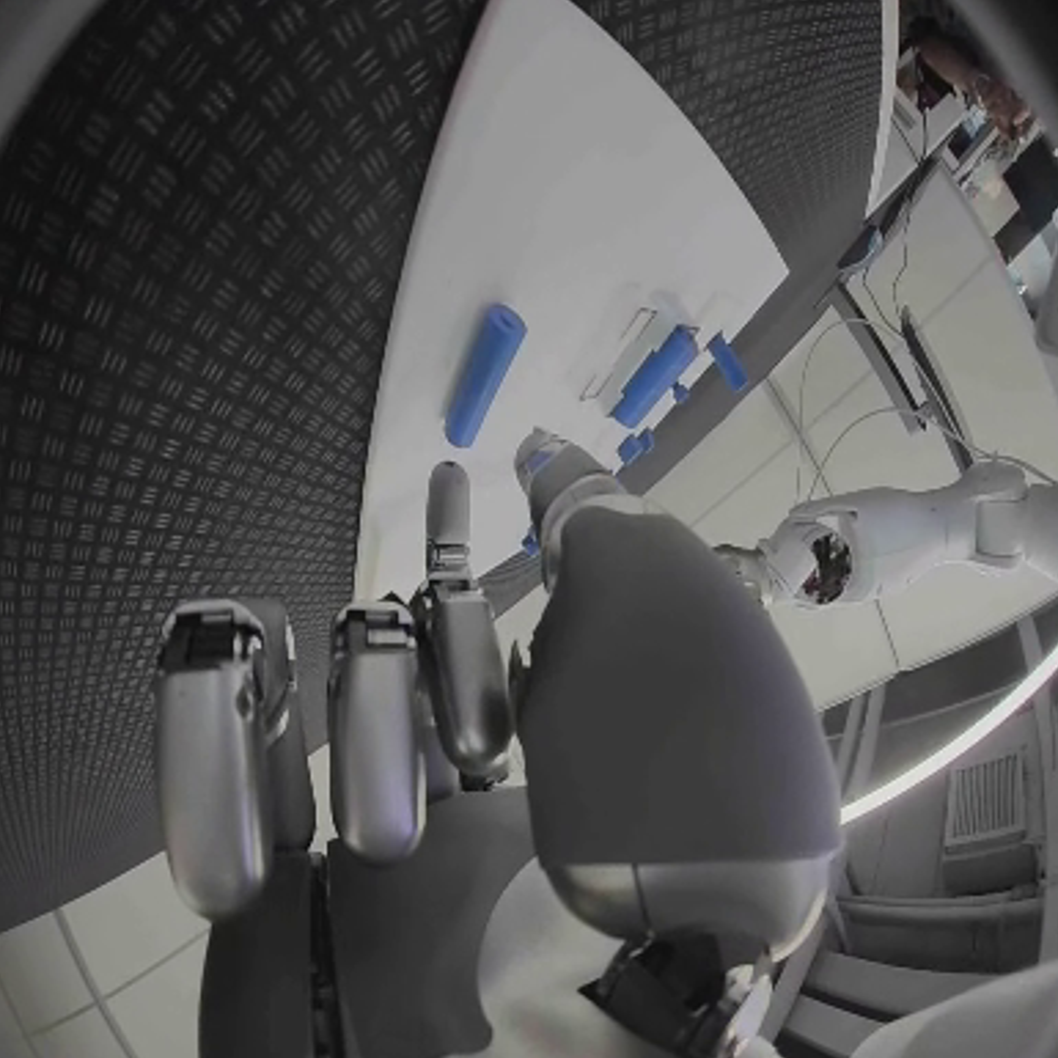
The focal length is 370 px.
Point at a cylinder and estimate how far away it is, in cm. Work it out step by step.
Position in the image: (485, 375)
Endpoints: (448, 440), (511, 309)
Apparent span = sqrt((511 - 448)^2 + (440 - 309)^2) = 145 px
True span ≈ 5.0 cm
Distance from the camera = focal length * true span / apparent span = 370 * 5.0 / 145 = 12.8 cm
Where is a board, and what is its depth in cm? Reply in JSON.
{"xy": [556, 166], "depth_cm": 8.2}
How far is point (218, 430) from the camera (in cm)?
8.3
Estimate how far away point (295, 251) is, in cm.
6.4
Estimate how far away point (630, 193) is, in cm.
10.5
